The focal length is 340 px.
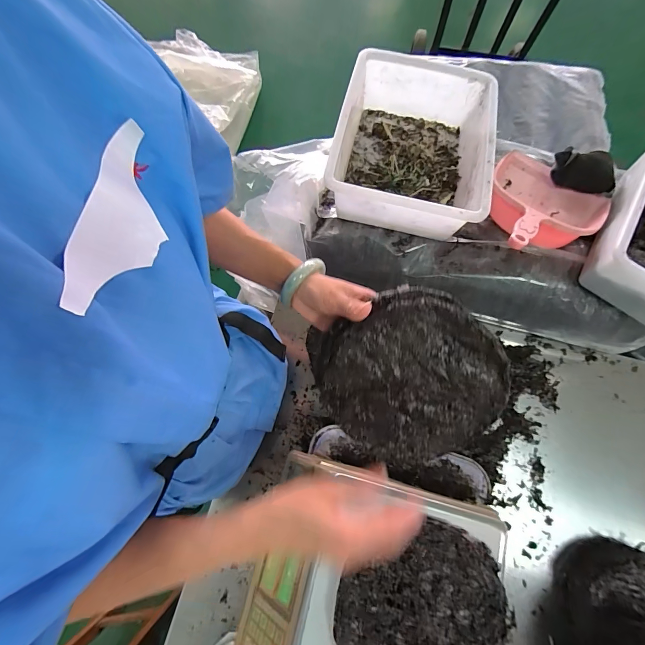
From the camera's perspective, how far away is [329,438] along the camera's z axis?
22.87 inches

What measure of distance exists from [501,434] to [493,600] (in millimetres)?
375

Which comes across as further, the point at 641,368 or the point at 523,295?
the point at 641,368

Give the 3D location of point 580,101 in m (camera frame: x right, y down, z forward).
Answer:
(0.990, -0.848, 1.319)

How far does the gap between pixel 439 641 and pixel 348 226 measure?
0.619 metres

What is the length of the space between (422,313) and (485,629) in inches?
14.53

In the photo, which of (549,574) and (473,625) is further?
(549,574)

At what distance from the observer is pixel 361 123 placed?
747mm

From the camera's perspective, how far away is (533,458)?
2.315 feet

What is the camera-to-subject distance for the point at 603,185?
0.672 meters

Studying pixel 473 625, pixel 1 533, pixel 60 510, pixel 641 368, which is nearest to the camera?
pixel 1 533

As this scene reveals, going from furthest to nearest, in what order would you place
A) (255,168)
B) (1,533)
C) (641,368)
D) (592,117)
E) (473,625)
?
(592,117), (255,168), (641,368), (473,625), (1,533)

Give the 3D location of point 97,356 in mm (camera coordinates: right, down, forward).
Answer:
(-134, 20, 205)

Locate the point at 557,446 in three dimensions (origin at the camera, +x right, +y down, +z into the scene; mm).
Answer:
(486, 257, 711)

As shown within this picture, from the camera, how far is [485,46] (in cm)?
156.3

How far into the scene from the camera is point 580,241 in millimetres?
687

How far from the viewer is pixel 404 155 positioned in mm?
722

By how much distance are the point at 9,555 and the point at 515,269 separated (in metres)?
0.736

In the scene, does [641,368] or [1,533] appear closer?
[1,533]

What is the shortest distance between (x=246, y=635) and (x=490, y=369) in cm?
49.4

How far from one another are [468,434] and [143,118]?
431 millimetres

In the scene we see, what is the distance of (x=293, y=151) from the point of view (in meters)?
1.195

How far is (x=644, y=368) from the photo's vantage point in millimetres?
755
